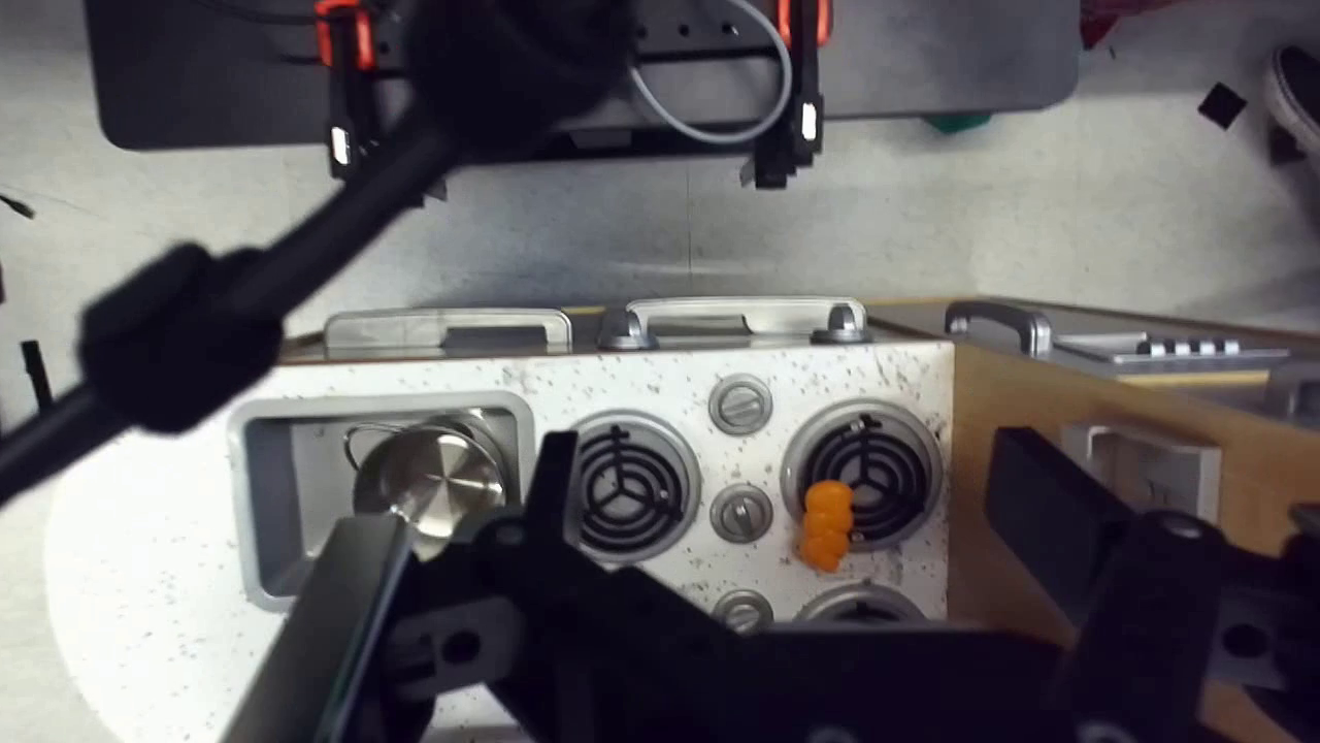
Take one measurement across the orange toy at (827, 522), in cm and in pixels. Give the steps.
True span ~ 7.9 cm
Edges: (820, 569), (834, 481)
Span in pixels = sqrt((834 - 820)**2 + (569 - 481)**2) = 89 px
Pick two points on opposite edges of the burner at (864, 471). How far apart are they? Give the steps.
True span ~ 13.3 cm
Edges: (798, 434), (932, 509)
Span in pixels = sqrt((932 - 798)**2 + (509 - 434)**2) = 154 px
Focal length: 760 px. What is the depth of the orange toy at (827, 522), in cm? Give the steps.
Depth = focal length * true span / span in pixels = 760 * 7.9 / 89 = 67.5 cm
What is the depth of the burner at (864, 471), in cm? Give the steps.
Depth = focal length * true span / span in pixels = 760 * 13.3 / 154 = 65.6 cm
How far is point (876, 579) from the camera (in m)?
0.67
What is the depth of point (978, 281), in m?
1.24
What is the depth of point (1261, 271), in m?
1.24
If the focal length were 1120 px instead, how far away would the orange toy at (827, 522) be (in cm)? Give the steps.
Depth = focal length * true span / span in pixels = 1120 * 7.9 / 89 = 99.4 cm
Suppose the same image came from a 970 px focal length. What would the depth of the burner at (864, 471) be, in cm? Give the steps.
Depth = focal length * true span / span in pixels = 970 * 13.3 / 154 = 83.8 cm
